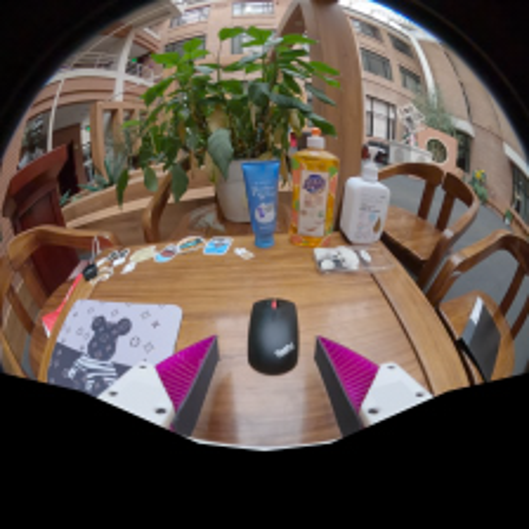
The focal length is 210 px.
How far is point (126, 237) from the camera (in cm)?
144.1
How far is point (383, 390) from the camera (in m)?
0.073
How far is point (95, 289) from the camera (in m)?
0.302
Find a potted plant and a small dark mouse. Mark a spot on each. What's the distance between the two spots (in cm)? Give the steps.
Potted plant: pixel (204, 116), depth ≈ 55.8 cm
Small dark mouse: pixel (272, 334), depth ≈ 21.1 cm
Offset across the image ≈ 62.4 cm
Depth offset = 55.8 - 21.1 = 34.7 cm
Straight-line distance = √(offset across the image² + depth offset²) = √(62.4² + 34.7²) = 71.4 cm
